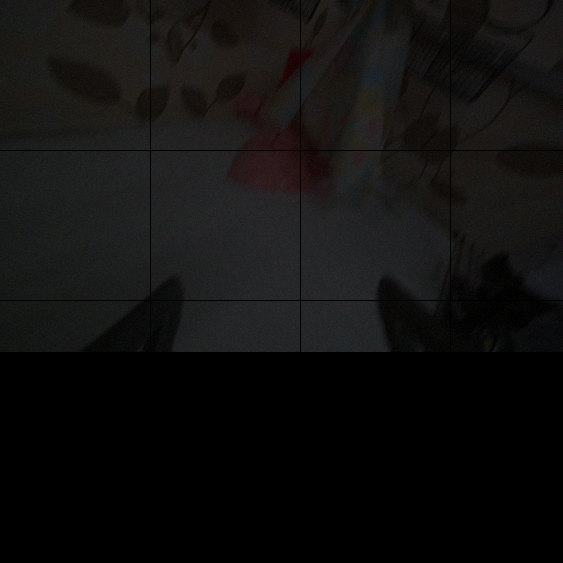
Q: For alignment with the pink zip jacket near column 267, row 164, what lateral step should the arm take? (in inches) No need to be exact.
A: 1 inch to the left
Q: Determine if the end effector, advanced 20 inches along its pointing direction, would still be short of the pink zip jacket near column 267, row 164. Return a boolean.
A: false
